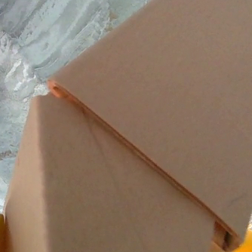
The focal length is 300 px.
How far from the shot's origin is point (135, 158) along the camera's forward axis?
0.214ft

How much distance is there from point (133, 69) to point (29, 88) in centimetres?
15.7

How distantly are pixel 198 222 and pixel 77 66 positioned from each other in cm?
4.3

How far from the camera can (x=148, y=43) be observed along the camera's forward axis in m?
0.079

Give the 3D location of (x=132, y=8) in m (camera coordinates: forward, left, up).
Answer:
(0.141, -0.003, 0.056)

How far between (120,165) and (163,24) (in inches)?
1.72

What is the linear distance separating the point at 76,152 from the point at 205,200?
2.9 centimetres

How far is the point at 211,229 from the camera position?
0.065 meters

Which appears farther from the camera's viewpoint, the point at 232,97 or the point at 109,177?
the point at 232,97

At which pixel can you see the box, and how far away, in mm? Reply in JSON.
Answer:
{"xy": [143, 160], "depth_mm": 66}

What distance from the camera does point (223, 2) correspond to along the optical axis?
0.099 m

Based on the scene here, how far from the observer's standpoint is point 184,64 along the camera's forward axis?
0.080 m

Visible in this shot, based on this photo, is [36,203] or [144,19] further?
[144,19]

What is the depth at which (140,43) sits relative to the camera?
0.255 ft

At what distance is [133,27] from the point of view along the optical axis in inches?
3.12

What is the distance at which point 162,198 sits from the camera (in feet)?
0.209

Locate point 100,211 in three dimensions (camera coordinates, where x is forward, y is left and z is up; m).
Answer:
(0.058, 0.005, -0.017)
